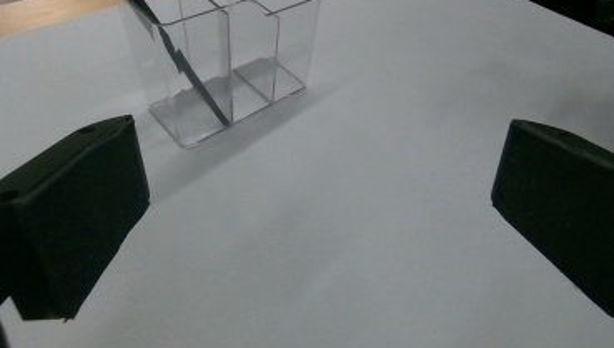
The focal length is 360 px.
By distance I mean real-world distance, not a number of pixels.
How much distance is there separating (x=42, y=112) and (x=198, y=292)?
0.194 m

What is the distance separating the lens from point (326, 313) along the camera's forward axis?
206mm

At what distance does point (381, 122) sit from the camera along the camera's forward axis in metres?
0.309

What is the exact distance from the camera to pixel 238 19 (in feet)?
0.705

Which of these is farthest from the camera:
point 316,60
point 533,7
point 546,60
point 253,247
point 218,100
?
point 533,7

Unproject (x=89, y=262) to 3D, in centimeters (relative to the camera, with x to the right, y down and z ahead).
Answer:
(-4.2, 1.7, 6.8)

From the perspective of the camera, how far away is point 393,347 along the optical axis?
20.0 centimetres

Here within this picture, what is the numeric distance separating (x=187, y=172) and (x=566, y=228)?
22.6 cm

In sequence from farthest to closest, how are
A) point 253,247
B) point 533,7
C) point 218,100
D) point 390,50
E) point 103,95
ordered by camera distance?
point 533,7
point 390,50
point 103,95
point 218,100
point 253,247

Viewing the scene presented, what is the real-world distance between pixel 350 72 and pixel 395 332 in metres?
0.235

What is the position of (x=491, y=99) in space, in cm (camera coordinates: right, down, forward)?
(17.8, -7.2, 34.8)

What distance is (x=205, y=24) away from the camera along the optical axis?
0.201 metres

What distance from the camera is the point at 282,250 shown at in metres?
0.226

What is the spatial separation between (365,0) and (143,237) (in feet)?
1.232

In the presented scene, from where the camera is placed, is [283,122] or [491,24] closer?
[283,122]

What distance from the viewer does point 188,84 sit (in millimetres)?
223

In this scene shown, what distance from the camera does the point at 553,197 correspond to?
0.076 meters

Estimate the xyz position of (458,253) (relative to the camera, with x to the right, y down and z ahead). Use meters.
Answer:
(0.099, 0.052, 0.240)

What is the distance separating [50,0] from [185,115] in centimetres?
30.3

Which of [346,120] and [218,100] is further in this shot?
[346,120]

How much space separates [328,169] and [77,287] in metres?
0.215

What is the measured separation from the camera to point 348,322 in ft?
0.671

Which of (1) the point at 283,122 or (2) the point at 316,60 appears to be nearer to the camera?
(1) the point at 283,122
